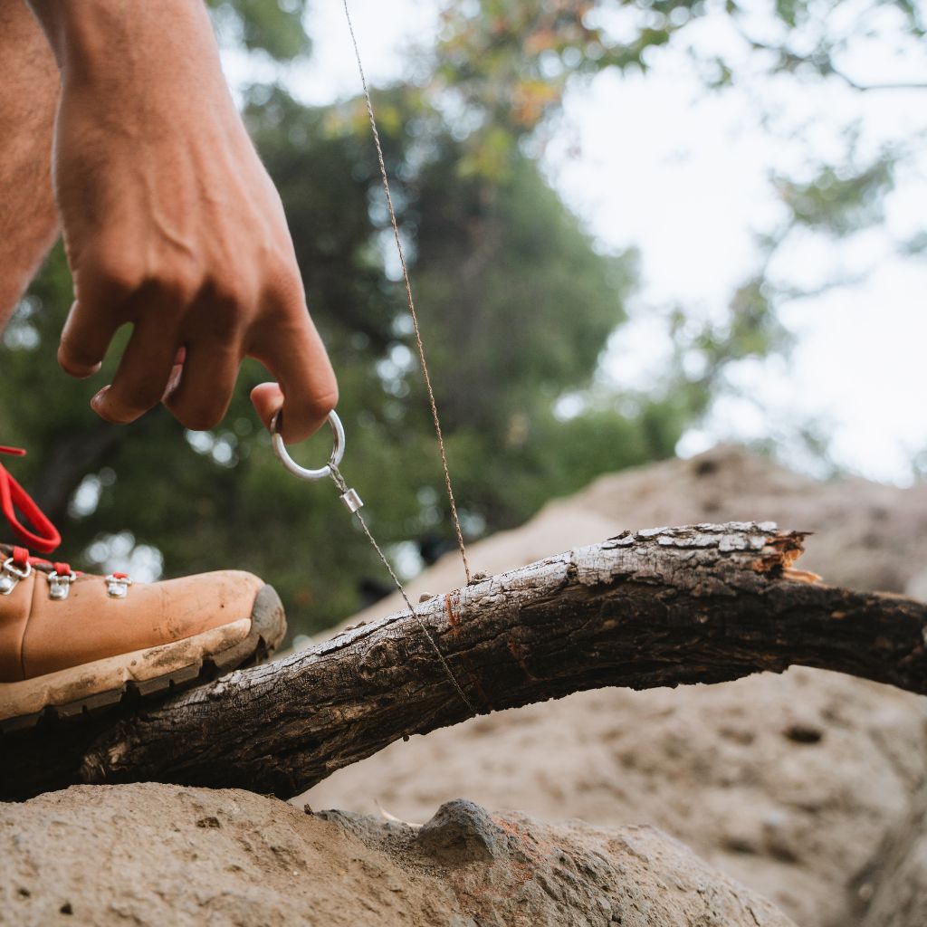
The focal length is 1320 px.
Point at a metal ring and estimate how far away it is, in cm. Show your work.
Position in the image: (302, 469)
Endpoints: (273, 452), (344, 448)
Size in pixels = √((344 − 273)² + (452 − 448)²) = 71 px
True size ≈ 2.9 cm
Depth = focal length × true size ÷ size in pixels = 1320 × 2.9 ÷ 71 = 53.9 cm
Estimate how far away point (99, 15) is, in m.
0.45
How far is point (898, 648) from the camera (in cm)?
46.0
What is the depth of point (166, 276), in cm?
43.4
